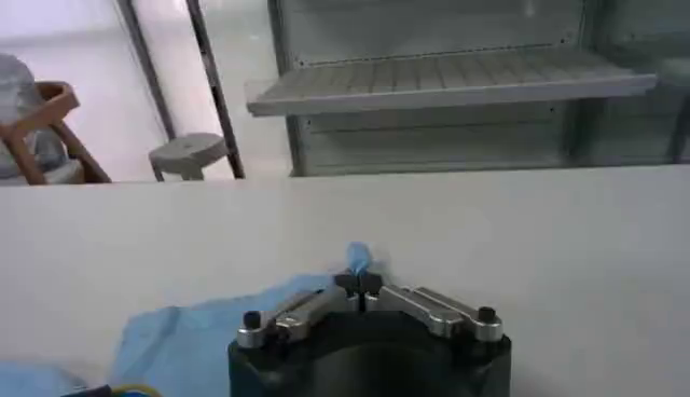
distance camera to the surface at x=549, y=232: 247 millimetres
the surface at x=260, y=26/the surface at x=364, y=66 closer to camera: the surface at x=364, y=66
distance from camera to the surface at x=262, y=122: 1501 millimetres
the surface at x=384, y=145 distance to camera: 1265 millimetres
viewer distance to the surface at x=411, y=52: 1129 millimetres
